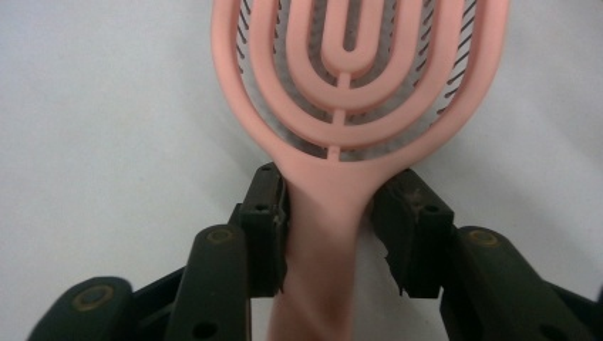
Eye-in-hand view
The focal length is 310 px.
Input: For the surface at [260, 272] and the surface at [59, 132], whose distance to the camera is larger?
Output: The more distant is the surface at [59, 132].
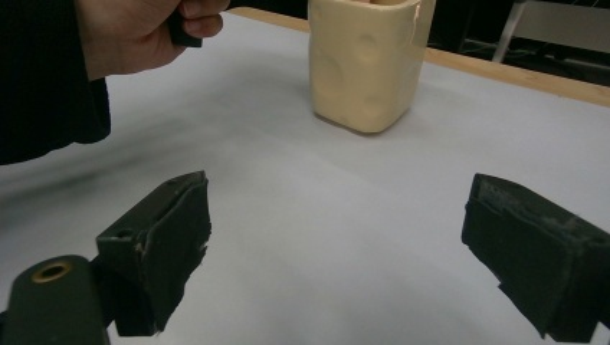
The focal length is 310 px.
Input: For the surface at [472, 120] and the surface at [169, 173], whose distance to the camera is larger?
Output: The more distant is the surface at [472, 120].
